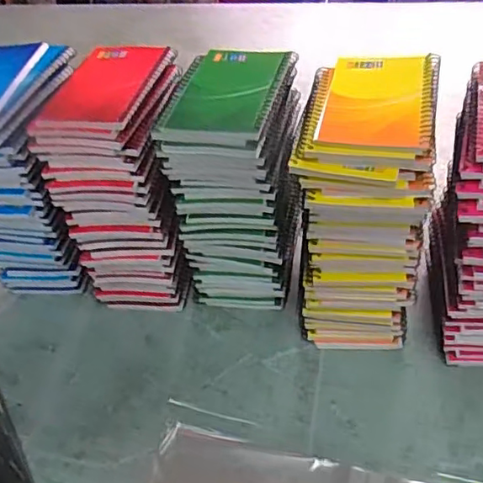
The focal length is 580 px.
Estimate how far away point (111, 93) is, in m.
0.530
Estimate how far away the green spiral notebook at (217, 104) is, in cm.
50.0
